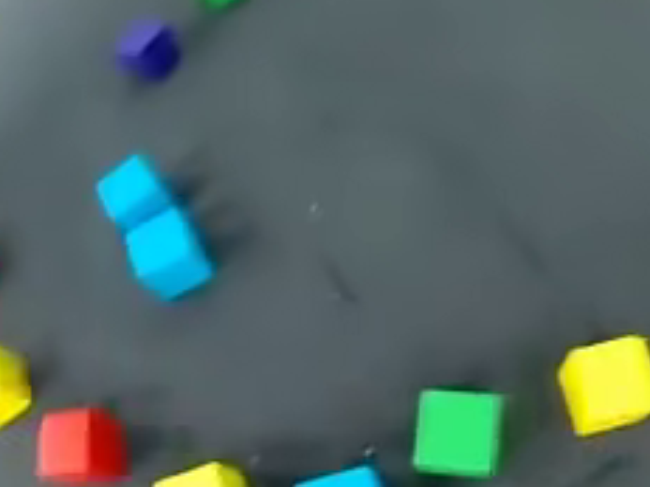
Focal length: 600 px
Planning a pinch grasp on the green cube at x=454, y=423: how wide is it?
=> 0.032 m, roughly.
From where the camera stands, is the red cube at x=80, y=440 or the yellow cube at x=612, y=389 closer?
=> The yellow cube is nearer the lens.
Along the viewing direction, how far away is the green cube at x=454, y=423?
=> That's 0.225 m.
